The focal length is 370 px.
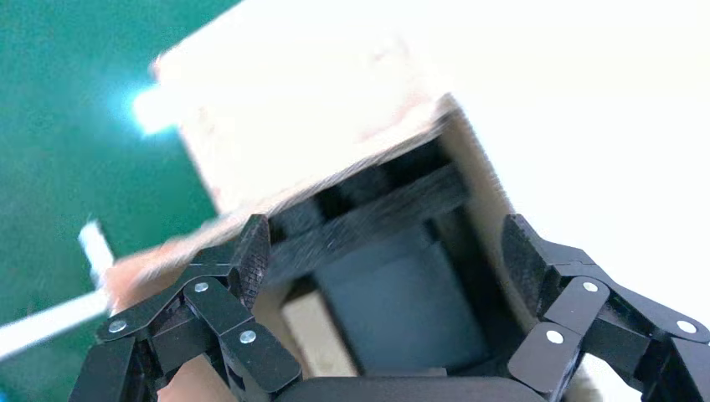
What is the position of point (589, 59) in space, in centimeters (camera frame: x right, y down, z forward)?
(21.9, -13.7, 33.8)

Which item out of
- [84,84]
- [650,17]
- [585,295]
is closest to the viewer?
[585,295]

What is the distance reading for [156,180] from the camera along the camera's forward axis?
436mm

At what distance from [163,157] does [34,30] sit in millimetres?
200

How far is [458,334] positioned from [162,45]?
0.48m

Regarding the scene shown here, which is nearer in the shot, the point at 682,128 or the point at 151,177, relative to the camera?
the point at 682,128

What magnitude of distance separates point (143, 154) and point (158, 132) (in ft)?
0.11

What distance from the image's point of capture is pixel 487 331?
435 millimetres

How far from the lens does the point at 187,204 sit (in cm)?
44.0

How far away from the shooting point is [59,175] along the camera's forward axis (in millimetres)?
448

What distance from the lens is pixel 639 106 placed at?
33.7 centimetres

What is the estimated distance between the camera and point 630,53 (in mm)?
334

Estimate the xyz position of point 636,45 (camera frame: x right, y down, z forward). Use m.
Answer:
(0.258, -0.147, 0.332)

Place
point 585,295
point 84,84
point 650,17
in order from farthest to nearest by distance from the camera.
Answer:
point 84,84
point 650,17
point 585,295

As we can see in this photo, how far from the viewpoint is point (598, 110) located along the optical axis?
345 millimetres

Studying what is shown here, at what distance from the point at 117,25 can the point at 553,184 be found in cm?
49.9

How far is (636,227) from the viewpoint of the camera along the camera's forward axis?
36.2cm

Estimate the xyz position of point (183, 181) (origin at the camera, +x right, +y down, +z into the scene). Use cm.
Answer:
(-20.6, -2.9, 43.4)

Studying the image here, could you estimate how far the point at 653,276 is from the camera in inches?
14.64

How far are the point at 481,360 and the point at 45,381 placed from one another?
592 millimetres

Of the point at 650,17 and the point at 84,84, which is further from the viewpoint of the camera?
the point at 84,84

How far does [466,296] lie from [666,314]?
34.7 centimetres
